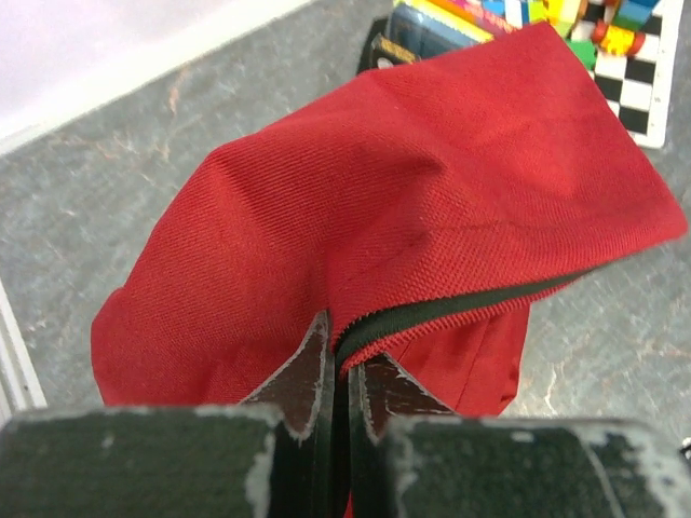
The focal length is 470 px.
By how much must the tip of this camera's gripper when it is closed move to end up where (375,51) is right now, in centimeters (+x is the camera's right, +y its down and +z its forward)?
(3.1, -23.1, 32.5)

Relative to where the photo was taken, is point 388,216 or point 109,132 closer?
point 388,216

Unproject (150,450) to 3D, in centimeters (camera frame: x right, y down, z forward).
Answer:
(-1.3, 1.3, 3.2)

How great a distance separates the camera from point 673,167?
0.558 metres

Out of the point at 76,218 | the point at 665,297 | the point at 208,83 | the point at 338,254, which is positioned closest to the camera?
the point at 338,254

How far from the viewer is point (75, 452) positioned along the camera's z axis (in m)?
0.031

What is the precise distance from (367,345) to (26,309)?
588 millimetres

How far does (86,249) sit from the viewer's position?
56.6 centimetres

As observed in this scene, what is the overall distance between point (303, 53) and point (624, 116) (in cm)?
41.8

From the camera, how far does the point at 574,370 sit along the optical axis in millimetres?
503

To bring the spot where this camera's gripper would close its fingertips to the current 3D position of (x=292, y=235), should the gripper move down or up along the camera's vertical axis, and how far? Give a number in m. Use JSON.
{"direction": "up", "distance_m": 0.026}

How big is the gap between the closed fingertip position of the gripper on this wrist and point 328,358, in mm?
50

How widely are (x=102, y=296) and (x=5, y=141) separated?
26.1 cm

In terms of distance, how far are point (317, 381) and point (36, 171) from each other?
65.7cm

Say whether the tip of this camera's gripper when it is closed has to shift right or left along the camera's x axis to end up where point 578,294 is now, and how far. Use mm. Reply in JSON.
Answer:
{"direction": "right", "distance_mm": 264}

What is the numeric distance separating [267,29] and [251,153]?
0.575m

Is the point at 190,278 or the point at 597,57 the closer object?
the point at 190,278

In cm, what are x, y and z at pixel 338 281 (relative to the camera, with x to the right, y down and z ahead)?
(-0.2, 0.6, 12.2)

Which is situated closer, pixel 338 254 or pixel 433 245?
pixel 433 245

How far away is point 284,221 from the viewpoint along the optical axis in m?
0.142

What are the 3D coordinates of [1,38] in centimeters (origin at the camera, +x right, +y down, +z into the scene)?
(-37.9, -24.3, 51.3)

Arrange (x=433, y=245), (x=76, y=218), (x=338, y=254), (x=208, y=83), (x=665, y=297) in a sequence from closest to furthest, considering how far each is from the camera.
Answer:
(x=433, y=245), (x=338, y=254), (x=665, y=297), (x=76, y=218), (x=208, y=83)

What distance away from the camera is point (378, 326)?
108mm

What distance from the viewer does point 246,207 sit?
14.5 centimetres

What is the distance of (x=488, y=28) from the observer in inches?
18.49

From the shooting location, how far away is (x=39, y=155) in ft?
1.977

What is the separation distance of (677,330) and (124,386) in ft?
1.856
